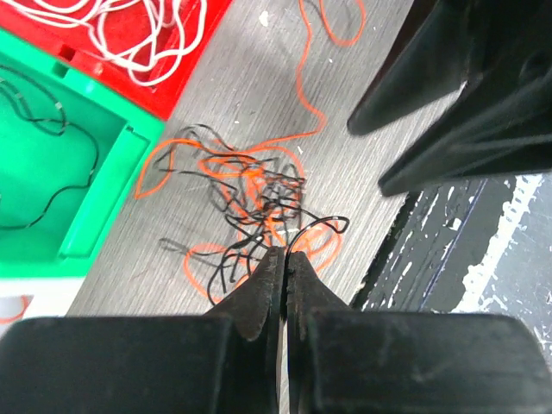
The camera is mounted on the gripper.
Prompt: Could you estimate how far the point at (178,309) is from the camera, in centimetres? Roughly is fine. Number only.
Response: 31

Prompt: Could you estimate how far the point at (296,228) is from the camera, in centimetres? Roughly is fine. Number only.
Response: 33

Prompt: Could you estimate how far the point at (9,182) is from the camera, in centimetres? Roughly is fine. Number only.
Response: 26

